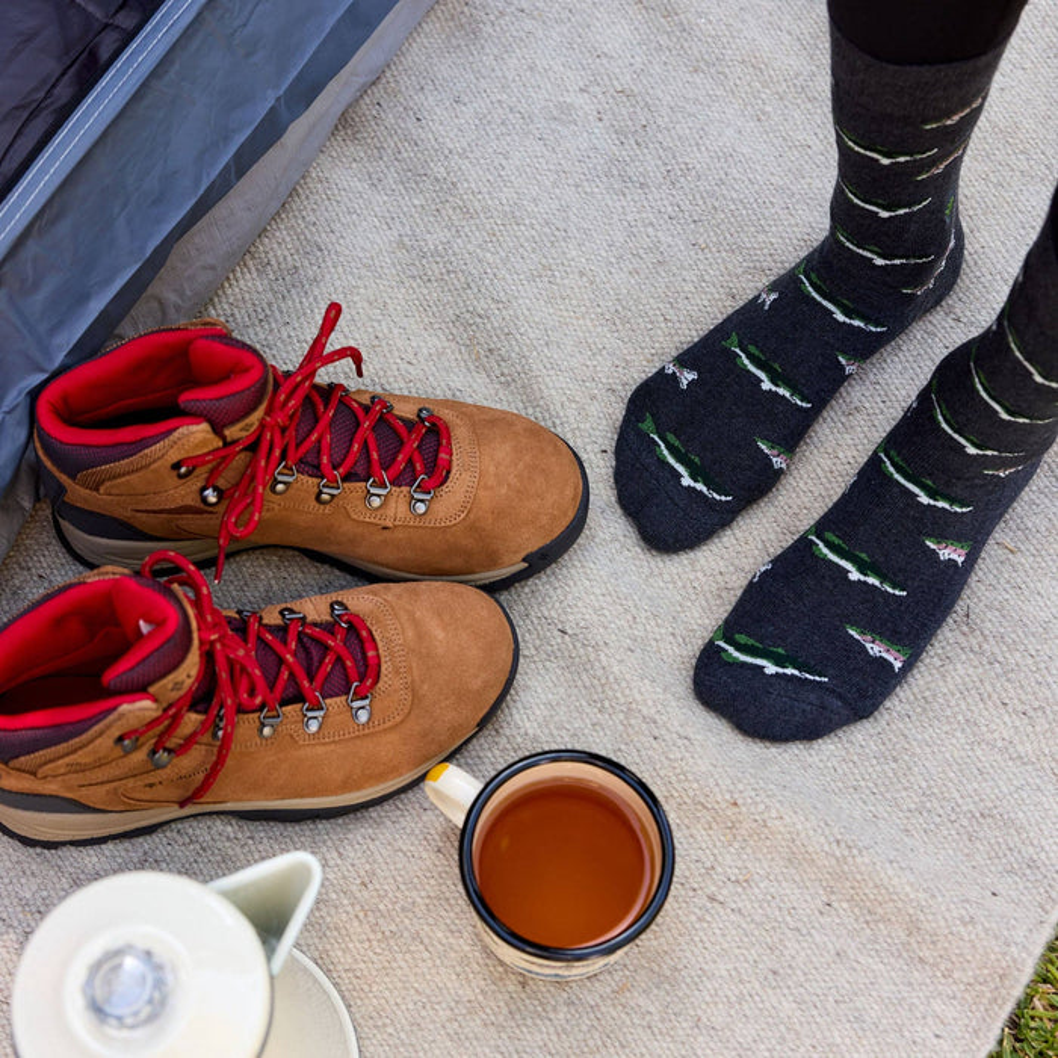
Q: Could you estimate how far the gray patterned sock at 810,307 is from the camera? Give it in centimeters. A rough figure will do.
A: 77cm
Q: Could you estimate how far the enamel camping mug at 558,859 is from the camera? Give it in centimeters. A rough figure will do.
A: 67cm
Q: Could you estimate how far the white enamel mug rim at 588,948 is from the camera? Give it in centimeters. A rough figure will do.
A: 62cm
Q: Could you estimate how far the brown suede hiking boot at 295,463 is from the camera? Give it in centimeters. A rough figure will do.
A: 71cm
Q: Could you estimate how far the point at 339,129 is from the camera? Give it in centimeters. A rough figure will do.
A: 87cm
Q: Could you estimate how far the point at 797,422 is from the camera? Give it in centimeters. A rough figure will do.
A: 78cm
